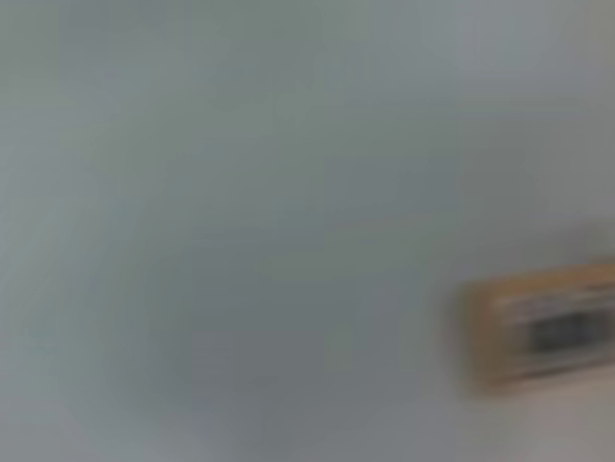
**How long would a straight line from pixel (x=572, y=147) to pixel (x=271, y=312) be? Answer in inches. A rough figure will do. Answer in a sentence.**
It's about 3 inches.

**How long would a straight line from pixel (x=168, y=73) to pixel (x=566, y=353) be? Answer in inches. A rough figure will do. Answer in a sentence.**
It's about 4 inches.

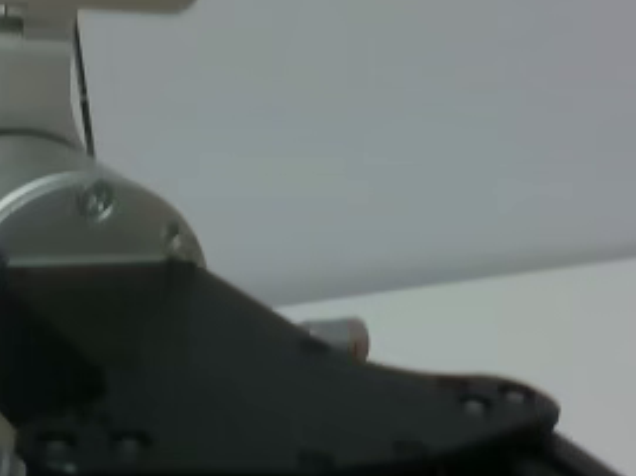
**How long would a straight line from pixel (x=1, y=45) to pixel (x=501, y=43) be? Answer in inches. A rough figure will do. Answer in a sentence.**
It's about 20 inches.

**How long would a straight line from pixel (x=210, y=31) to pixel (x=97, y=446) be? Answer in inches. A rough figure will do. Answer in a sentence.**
It's about 22 inches.

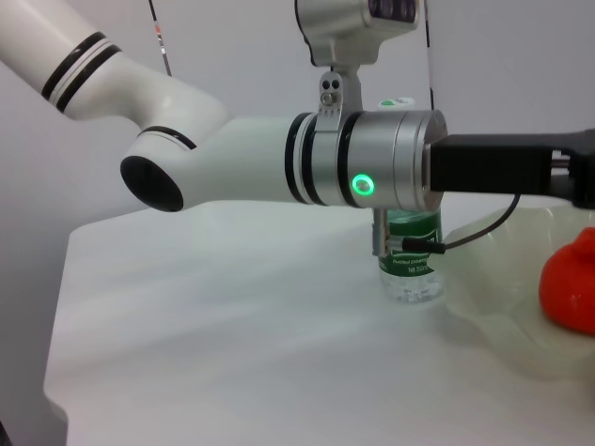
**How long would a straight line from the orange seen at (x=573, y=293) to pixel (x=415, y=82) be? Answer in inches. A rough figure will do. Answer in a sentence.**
It's about 23 inches.

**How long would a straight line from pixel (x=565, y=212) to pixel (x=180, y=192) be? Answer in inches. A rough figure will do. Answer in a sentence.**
It's about 14 inches.

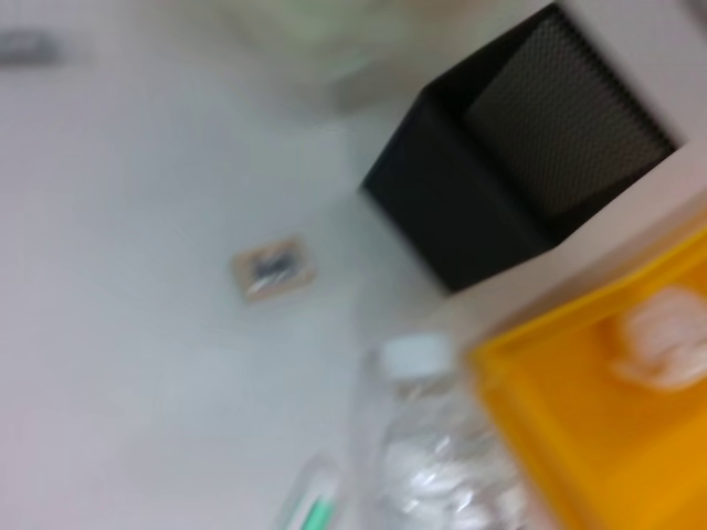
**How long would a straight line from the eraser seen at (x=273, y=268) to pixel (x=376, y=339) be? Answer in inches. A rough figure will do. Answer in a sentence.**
It's about 2 inches.

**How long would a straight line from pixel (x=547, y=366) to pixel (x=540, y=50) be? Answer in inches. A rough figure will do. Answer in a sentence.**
It's about 6 inches.

